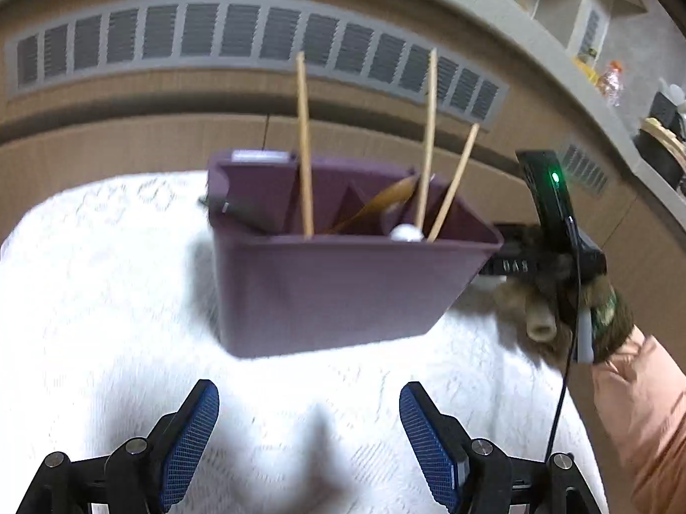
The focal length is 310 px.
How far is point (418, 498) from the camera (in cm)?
16.1
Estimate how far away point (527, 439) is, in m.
0.198
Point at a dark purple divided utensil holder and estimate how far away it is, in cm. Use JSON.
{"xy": [291, 293], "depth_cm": 15.7}
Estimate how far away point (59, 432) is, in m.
0.134
